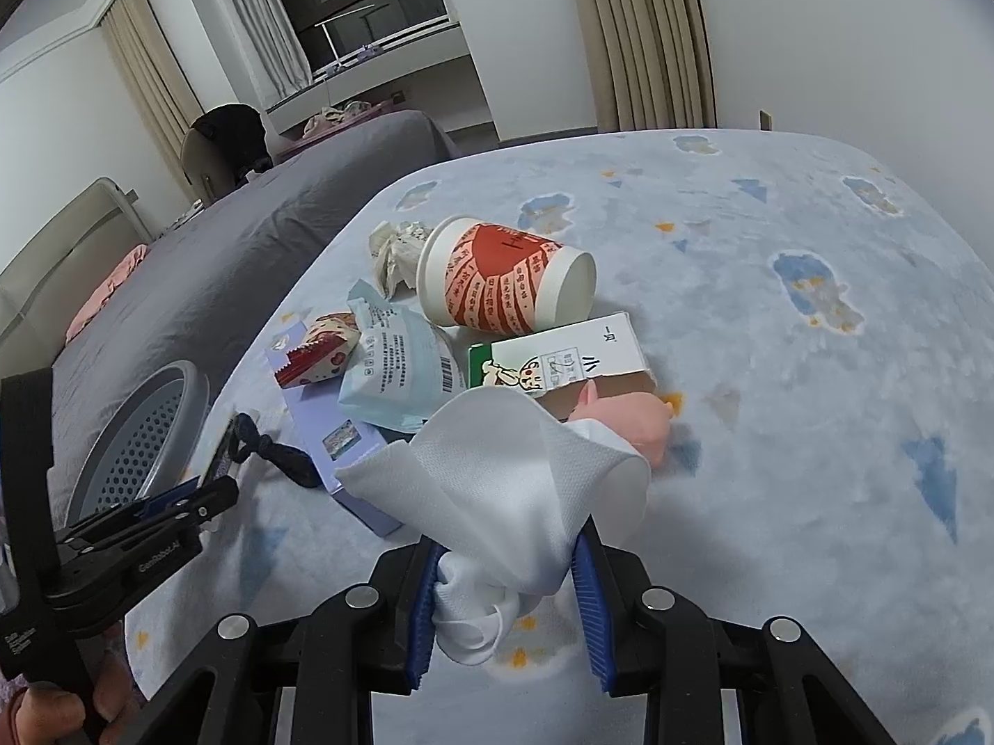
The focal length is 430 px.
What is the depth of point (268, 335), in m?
0.351
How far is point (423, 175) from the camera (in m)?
0.528
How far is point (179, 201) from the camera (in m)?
2.017
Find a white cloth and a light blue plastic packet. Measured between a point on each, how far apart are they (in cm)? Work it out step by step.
White cloth: pixel (504, 483), depth: about 11.0 cm
Light blue plastic packet: pixel (403, 373), depth: about 18.9 cm
Difference across the image: about 5.9 cm
Depth difference = 18.9 - 11.0 = 7.9 cm
Straight-line distance = sqrt(difference across the image^2 + depth difference^2) = sqrt(5.9^2 + 7.9^2) = 9.9 cm
